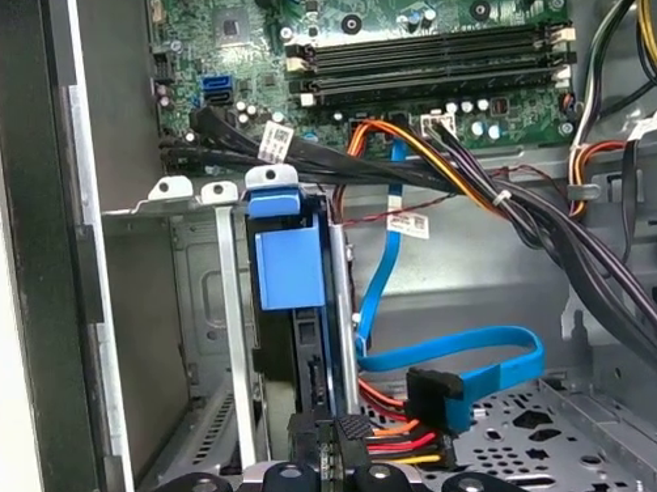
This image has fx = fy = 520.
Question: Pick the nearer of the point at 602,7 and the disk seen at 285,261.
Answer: The disk seen at 285,261 is nearer the lens.

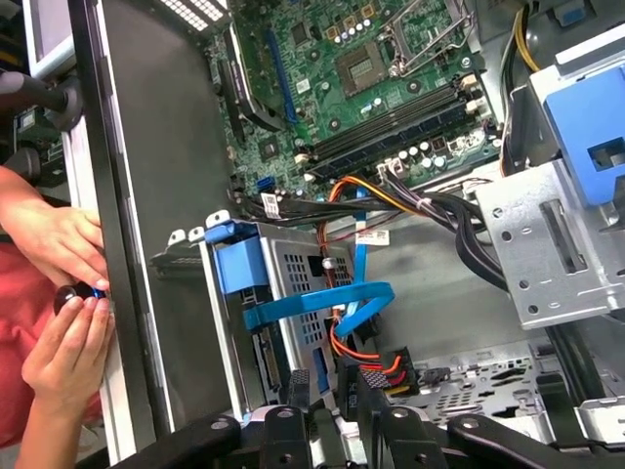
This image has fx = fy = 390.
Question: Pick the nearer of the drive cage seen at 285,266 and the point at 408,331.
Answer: The drive cage seen at 285,266 is nearer the lens.

